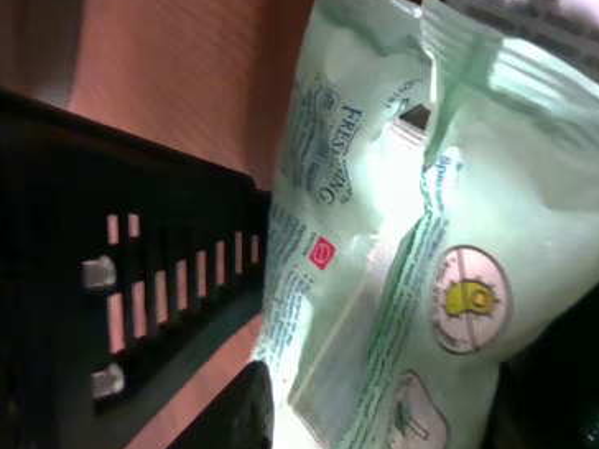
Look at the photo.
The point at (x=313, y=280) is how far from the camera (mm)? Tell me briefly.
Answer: Somewhere near 119mm.
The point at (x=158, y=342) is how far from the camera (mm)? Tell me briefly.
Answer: Somewhere near 109mm.
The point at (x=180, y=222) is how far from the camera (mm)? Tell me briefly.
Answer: Somewhere near 105mm.
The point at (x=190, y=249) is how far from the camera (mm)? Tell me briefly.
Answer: Somewhere near 109mm.
